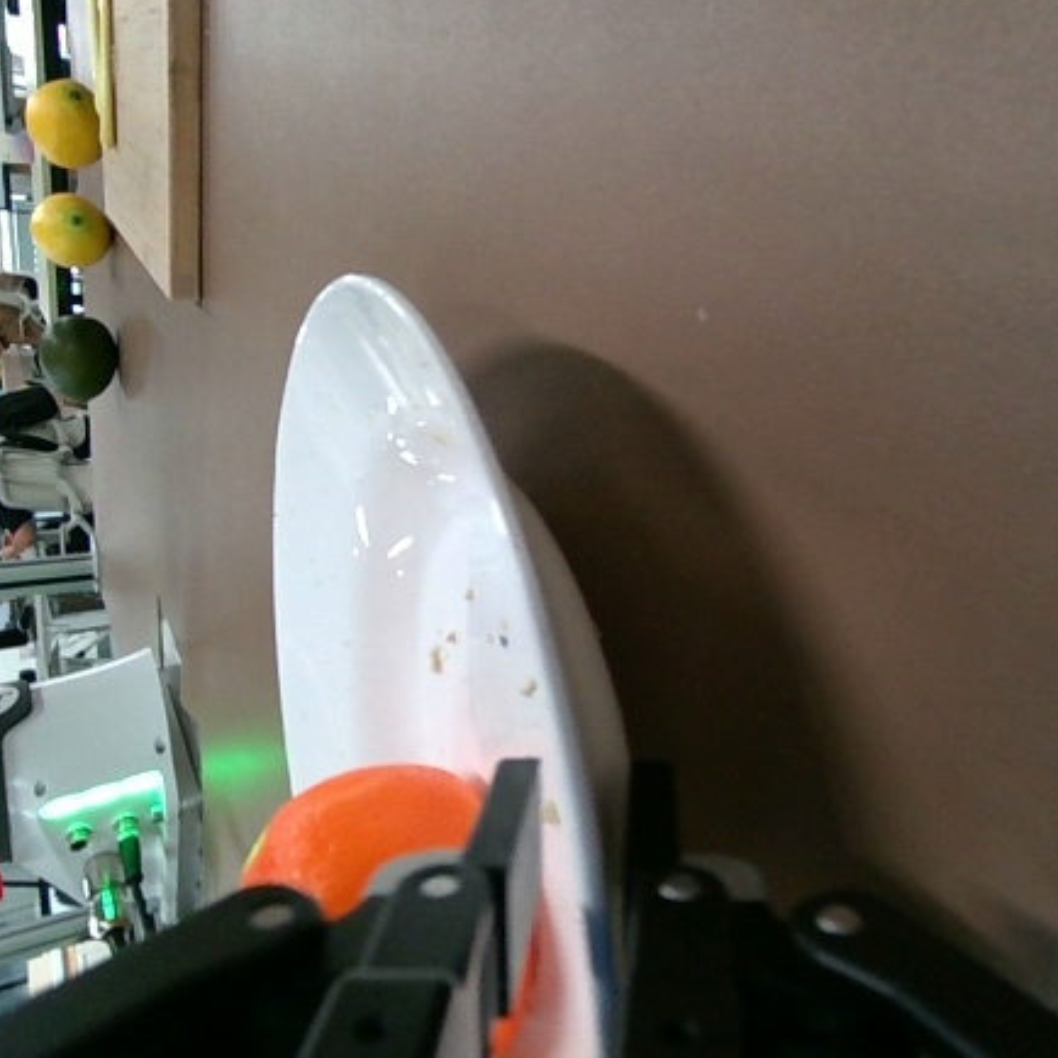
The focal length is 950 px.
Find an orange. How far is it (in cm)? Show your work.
Pixel: (59, 108)
Opposite edges: (58, 81), (66, 166)
Size in pixels = √((66 - 58)² + (166 - 81)²) = 85 px
True size ≈ 6.9 cm
Distance = focal length × true size / size in pixels = 950 × 6.9 / 85 = 77.1 cm
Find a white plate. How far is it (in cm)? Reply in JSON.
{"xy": [437, 644], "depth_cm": 24.9}
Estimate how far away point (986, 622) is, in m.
0.121
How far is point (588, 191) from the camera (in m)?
0.192
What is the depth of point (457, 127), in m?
0.242
